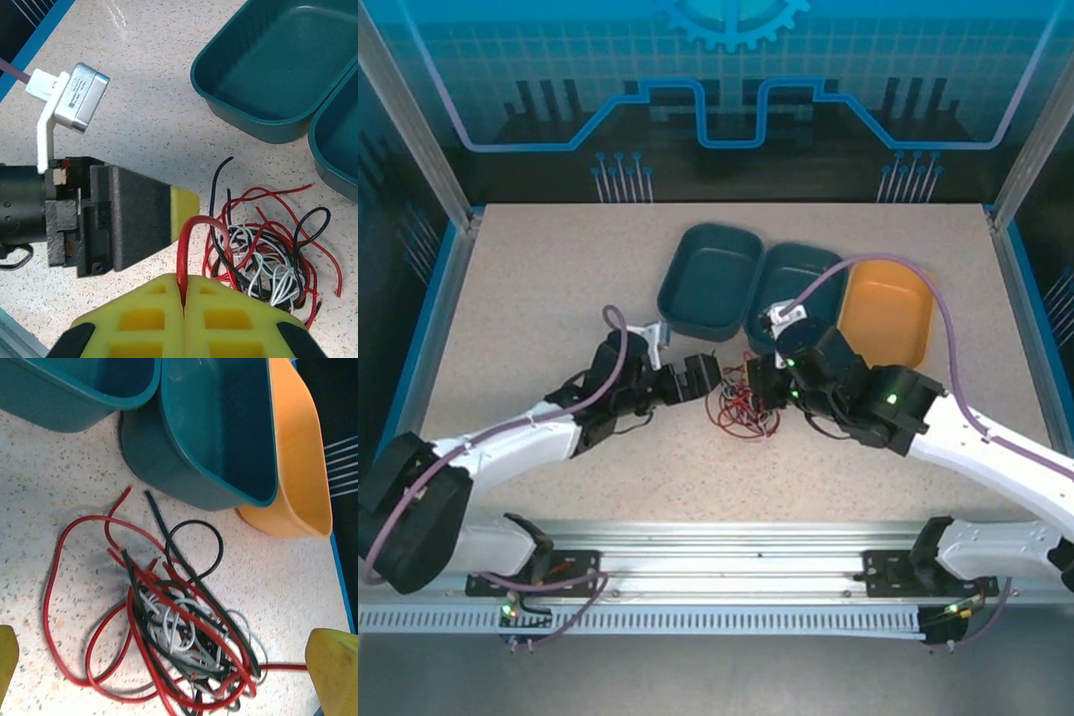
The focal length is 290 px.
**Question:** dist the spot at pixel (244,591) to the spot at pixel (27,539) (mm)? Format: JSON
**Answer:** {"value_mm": 245}

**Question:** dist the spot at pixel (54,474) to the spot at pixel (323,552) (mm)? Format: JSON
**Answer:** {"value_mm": 528}

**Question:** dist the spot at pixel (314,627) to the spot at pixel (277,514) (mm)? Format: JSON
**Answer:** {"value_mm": 243}

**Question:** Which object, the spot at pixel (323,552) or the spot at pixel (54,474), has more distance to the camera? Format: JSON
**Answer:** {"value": "spot at pixel (323,552)"}

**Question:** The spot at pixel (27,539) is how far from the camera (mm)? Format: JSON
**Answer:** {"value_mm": 170}

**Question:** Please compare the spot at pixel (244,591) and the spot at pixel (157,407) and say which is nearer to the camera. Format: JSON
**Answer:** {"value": "spot at pixel (157,407)"}

